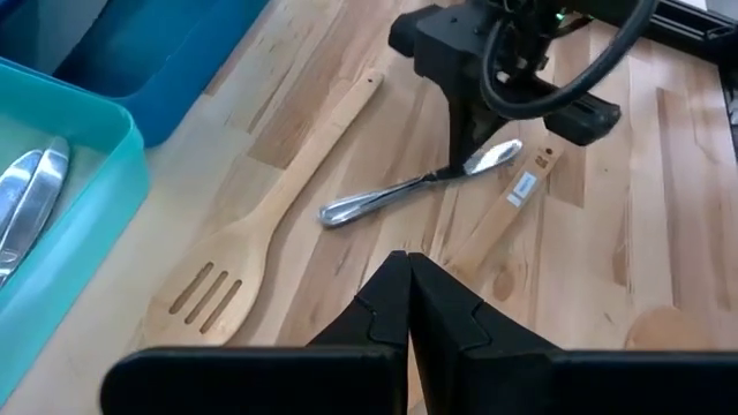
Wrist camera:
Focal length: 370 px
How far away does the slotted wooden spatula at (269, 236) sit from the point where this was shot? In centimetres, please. 28.3 cm
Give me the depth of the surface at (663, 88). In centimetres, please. 45.4 cm
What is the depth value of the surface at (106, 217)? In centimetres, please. 24.0 cm
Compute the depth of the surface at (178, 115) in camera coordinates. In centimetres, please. 30.3 cm
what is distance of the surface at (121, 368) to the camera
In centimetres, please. 3.4 cm
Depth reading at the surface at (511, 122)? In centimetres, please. 38.2 cm
